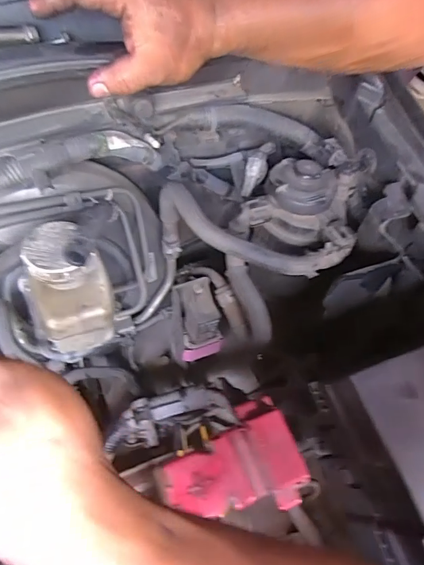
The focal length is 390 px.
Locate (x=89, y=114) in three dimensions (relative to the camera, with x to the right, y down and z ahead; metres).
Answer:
(-0.119, -0.159, 0.401)

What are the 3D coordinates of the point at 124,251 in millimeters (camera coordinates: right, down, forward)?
(-103, -33, 462)

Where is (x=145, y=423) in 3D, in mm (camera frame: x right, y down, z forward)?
(-79, 166, 437)

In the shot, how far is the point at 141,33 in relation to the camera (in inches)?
12.90

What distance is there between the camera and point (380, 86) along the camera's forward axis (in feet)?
1.42

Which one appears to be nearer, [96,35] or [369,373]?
[369,373]

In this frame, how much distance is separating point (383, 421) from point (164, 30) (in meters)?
0.33

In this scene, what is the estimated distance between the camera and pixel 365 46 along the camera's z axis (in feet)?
1.14

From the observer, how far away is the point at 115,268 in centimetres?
46.7

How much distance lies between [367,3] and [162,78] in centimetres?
16.6

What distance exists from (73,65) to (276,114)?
228mm

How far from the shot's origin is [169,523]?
0.481 ft

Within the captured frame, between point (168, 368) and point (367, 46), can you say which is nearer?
point (367, 46)

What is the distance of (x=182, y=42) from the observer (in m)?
0.34

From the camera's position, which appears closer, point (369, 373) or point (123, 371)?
point (369, 373)

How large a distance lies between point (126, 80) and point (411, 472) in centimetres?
36.6

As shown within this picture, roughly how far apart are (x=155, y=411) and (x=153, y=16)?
0.38m

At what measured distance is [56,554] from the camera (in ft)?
0.43

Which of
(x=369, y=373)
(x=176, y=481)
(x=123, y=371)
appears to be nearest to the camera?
(x=176, y=481)

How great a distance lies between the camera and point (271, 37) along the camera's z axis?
0.35 meters

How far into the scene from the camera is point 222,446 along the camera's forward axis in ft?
0.91

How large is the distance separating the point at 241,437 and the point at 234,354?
25.2cm

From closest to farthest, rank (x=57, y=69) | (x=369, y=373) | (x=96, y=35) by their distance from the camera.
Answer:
1. (x=369, y=373)
2. (x=57, y=69)
3. (x=96, y=35)
